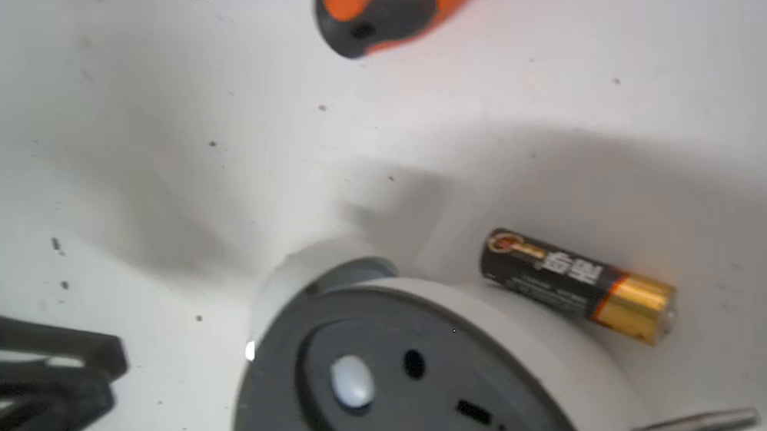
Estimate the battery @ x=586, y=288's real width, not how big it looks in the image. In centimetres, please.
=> 1.4 cm.
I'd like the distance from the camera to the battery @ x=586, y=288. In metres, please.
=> 0.129 m.
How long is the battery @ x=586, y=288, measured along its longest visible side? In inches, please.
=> 2.0 in.
